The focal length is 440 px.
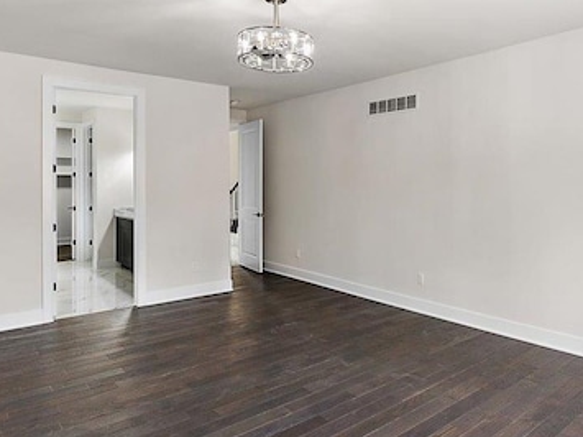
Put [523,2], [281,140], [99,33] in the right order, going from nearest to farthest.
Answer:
[523,2] < [99,33] < [281,140]

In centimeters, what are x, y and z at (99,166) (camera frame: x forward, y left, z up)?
(819, 318, 93)

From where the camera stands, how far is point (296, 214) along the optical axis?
6.64 meters

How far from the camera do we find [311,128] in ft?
20.4

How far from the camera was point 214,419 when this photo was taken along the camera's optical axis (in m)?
2.84

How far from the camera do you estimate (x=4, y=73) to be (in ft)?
15.5

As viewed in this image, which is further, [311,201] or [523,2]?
[311,201]

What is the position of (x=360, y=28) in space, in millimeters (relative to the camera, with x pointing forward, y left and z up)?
(3468, -578, 1553)

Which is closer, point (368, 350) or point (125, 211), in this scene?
point (368, 350)

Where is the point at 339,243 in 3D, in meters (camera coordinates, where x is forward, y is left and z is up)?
(5.88, -0.68, -0.32)

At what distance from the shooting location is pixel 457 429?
2495mm

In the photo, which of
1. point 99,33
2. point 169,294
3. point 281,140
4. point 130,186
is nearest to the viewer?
point 99,33

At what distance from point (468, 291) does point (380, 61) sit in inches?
98.8

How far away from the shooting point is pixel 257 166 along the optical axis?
22.5 ft

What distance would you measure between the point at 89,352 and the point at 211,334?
97cm

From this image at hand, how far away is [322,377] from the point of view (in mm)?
3314

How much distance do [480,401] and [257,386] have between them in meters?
1.50

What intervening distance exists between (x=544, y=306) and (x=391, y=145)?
238 cm

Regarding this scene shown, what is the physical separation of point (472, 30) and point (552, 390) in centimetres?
279

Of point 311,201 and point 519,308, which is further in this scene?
point 311,201

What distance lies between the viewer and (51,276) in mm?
5042

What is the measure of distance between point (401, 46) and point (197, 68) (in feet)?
7.54

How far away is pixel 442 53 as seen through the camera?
4.03 m
